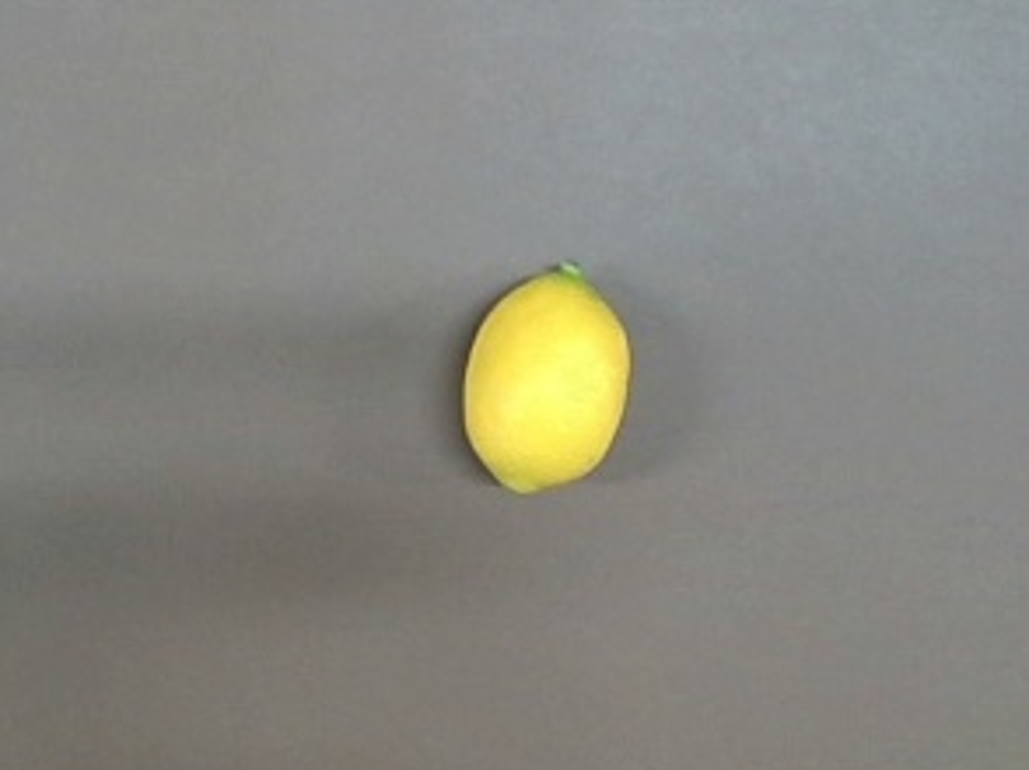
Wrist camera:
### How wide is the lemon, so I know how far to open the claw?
7.4 centimeters wide.

